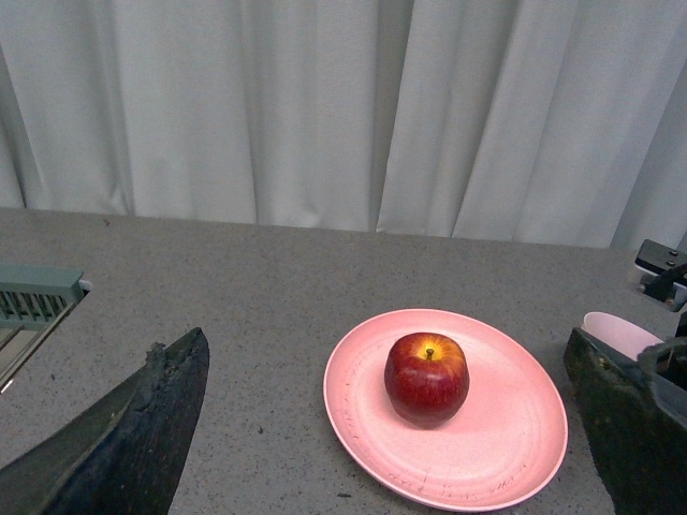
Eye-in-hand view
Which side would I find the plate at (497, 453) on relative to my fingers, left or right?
right

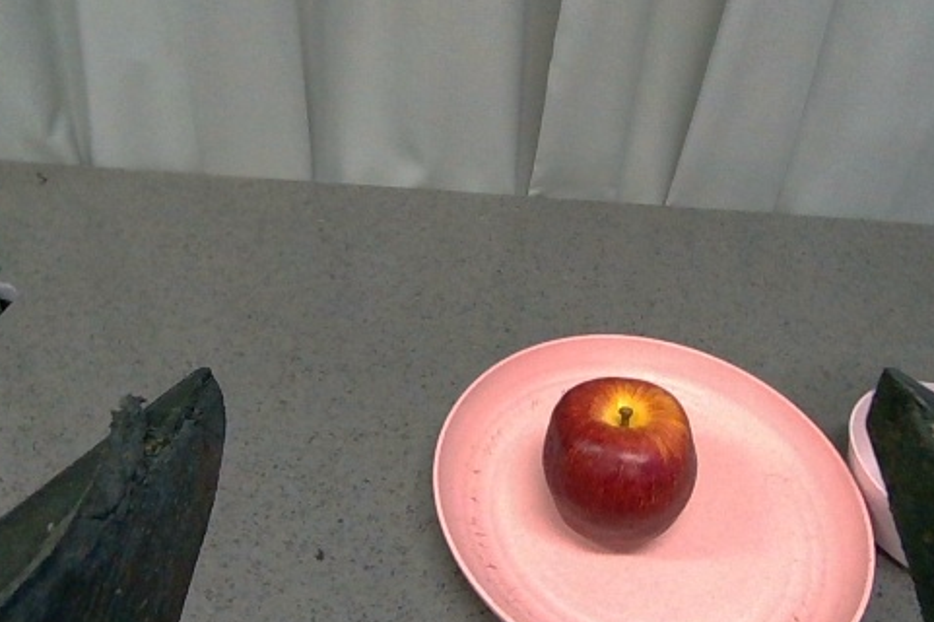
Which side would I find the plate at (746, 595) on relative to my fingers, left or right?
right

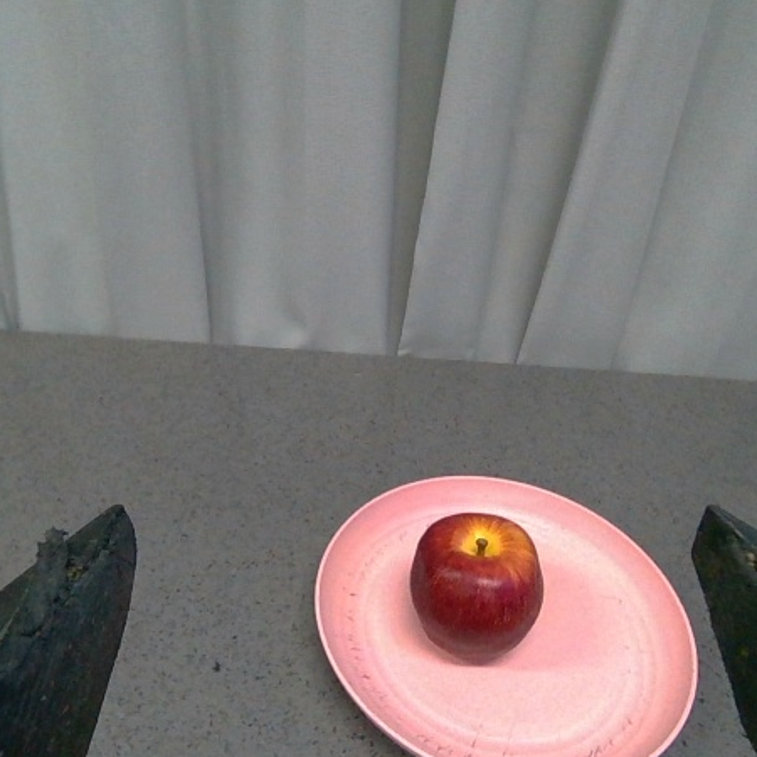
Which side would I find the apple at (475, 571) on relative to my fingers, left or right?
right

